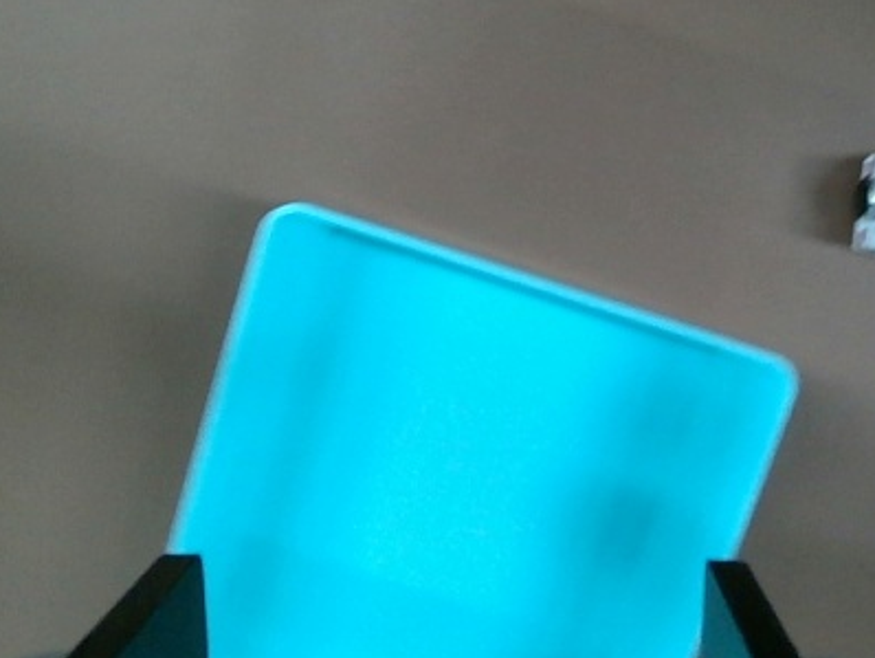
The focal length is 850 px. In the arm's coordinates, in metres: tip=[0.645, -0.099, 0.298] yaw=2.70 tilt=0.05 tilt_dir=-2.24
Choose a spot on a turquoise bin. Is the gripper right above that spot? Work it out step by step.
Turquoise bin: at (471, 472)
Spot straight below the gripper: (486, 341)
Gap right in the image ≈ -0.010 m
Gap up in the image ≈ -0.072 m
Image right, in the arm's axes = (cos(yaw), sin(yaw)) = (cos(2.70), sin(2.70)) = (-0.904, 0.427)
Image up, in the arm's axes = (-sin(yaw), cos(yaw)) = (-0.427, -0.904)
Move = gap right * image right + gap up * image up = -0.010 * (-0.904, 0.427) + (-0.072) * (-0.427, -0.904) = (0.040, 0.061) m
New position = tip + move = (0.645, -0.099) + (0.040, 0.061) = (0.685, -0.038) m
Length of the move = sqrt(0.040^2 + 0.061^2) = 0.073 m
Lined up (within 0.02 m)? 0.073 >= 0.02, so no
